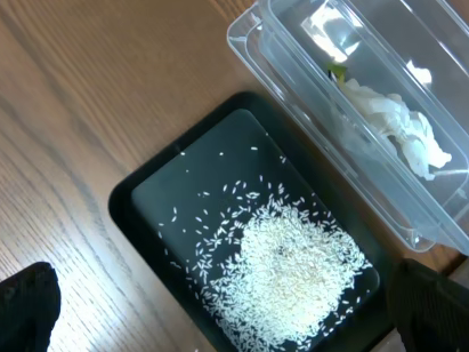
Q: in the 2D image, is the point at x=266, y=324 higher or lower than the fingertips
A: lower
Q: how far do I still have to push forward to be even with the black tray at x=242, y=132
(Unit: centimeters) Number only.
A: 29.9
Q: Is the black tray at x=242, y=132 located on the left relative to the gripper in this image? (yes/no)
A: no
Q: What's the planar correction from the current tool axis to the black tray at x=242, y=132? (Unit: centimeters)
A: 2.3 to the right / 8.8 down
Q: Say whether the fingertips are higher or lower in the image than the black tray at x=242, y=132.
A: lower
